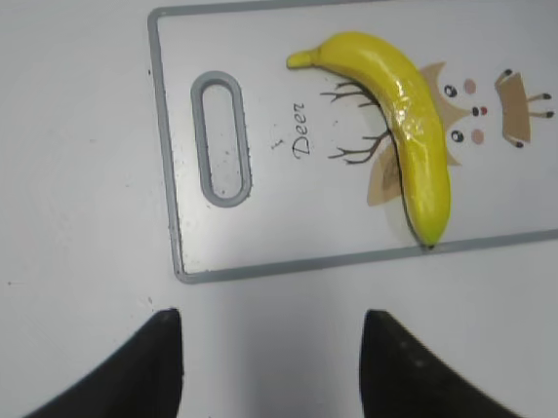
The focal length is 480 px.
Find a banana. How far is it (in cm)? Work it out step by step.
Pixel: (357, 56)
Opposite edges: (330, 38), (450, 196)
Apparent size = sqrt((450 - 330)^2 + (196 - 38)^2) = 198 px
Real size ≈ 14.9 cm
Distance = focal length * real size / apparent size = 480 * 14.9 / 198 = 36.1 cm
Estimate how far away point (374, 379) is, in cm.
10.8
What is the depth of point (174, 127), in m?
0.377
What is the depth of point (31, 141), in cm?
37.5
